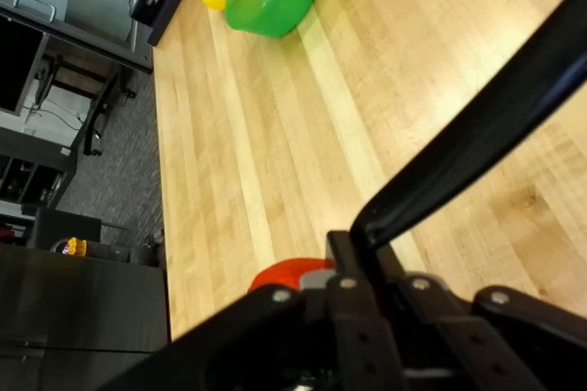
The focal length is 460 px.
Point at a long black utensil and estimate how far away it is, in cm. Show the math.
Location: (503, 119)
Edge pixels: (484, 86), (532, 132)
Span in pixels = √((532 - 484)² + (132 - 86)²) = 66 px
True span ≈ 1.4 cm
Distance = focal length × true span / span in pixels = 460 × 1.4 / 66 = 9.8 cm
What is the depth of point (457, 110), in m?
0.300
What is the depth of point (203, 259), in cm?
52.5
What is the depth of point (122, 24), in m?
4.057
